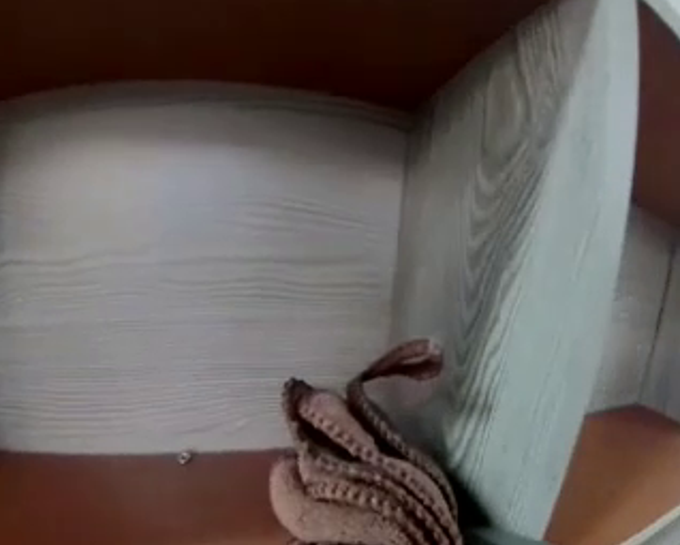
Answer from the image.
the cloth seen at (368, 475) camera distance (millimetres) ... 80
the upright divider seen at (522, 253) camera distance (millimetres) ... 77
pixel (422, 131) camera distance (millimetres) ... 171
